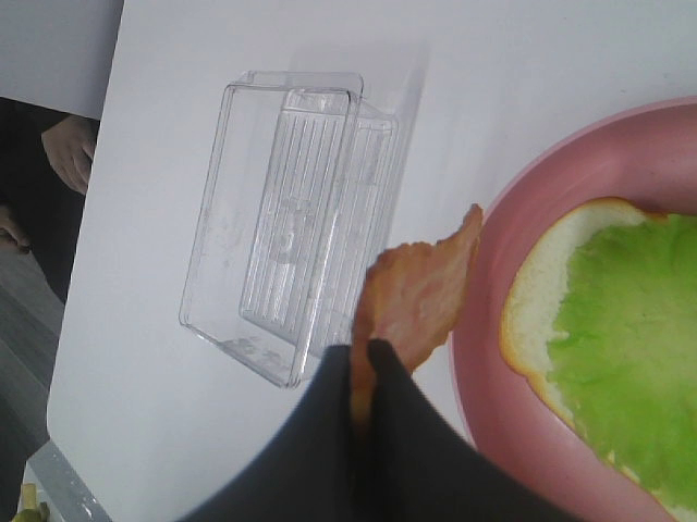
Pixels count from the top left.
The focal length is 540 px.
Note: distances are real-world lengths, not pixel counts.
Operator: Any idea how far the point at (403, 209) is from the point at (264, 90)? A rough figure will do.
Robot: 5 inches or so.
Operator: Range to the point at (496, 104)? A rough figure will do.
Robot: About 12 inches.
Operator: Nearer to camera: the point at (264, 90), or the point at (676, 173)?
Robot: Pretty sure it's the point at (676, 173).
Operator: Give me the direct distance from the point at (253, 30) to the point at (114, 202). A rough figure will do.
Robot: Best guess: 10 inches.
Operator: From this vantage point, how far off is the point at (253, 30)? A rough figure will do.
Robot: It's roughly 19 inches from the lens.
